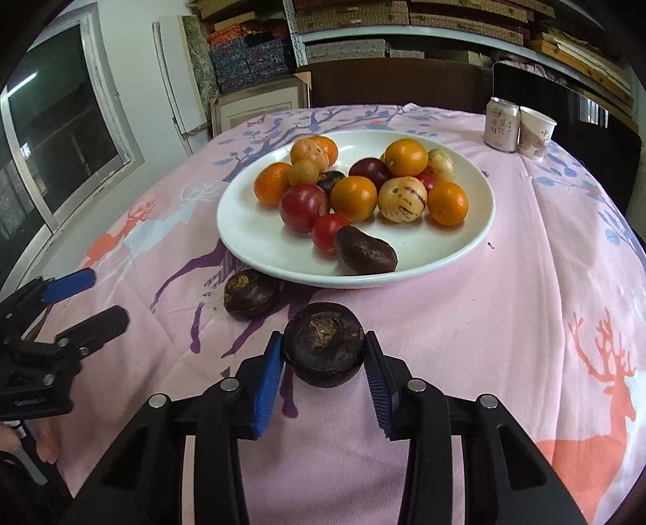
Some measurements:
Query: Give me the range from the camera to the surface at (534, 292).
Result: 13.9 centimeters
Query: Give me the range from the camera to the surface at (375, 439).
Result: 10.6 centimeters
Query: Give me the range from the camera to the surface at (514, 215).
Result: 19.7 centimeters
